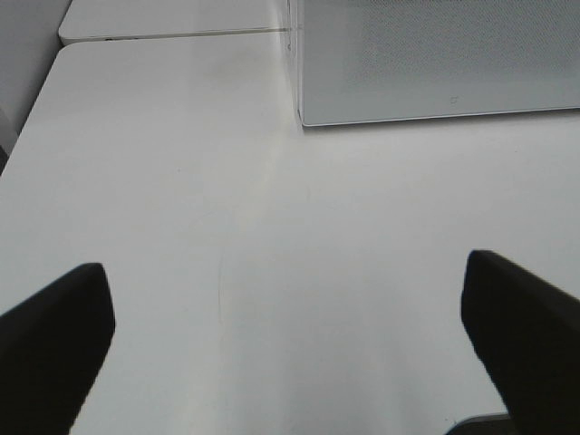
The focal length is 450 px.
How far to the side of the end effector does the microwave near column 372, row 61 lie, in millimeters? Close to 94 millimeters to the right.
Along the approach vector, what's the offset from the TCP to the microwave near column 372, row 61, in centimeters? That'd be 39.0 centimeters.
